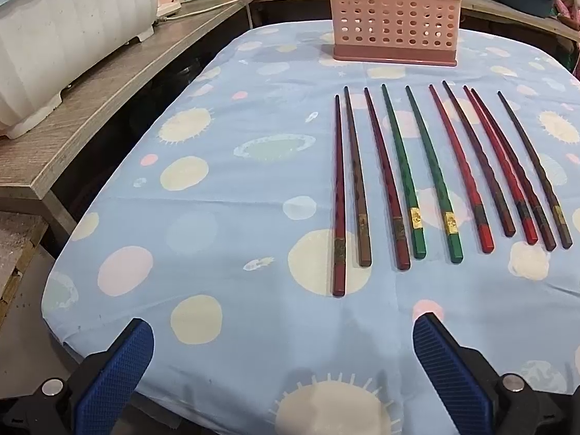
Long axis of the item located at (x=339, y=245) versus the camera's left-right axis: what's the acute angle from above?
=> About 84 degrees
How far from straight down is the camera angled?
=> About 41 degrees
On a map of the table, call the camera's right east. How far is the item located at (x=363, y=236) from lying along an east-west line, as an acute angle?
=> About 85 degrees
